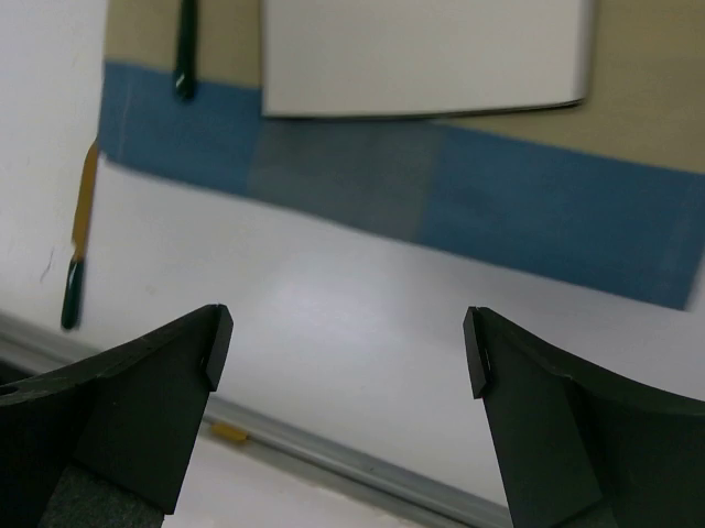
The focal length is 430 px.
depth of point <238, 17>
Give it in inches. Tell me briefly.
Estimated at 13.0 in.
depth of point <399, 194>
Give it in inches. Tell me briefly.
Estimated at 12.7 in.
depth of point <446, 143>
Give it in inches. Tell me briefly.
Estimated at 12.1 in.
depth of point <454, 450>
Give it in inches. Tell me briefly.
Estimated at 14.1 in.
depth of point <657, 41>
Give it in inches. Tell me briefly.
Estimated at 10.4 in.
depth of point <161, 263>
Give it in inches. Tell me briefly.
Estimated at 15.8 in.
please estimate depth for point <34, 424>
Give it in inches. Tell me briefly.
The camera is 2.6 in from point <34, 424>.
